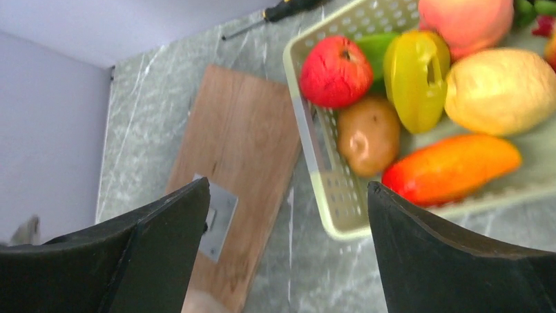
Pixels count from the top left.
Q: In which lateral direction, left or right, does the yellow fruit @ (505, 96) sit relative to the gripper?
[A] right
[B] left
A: A
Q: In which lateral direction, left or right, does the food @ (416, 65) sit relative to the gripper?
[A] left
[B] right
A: B
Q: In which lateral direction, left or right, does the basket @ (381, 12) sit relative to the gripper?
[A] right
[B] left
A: A
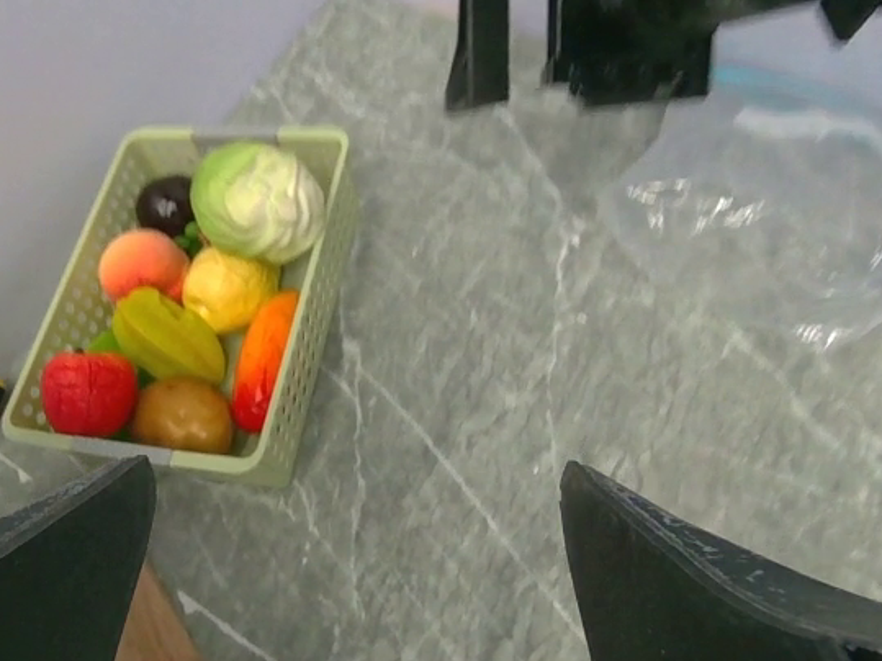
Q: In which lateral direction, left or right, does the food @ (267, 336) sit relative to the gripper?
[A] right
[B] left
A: B
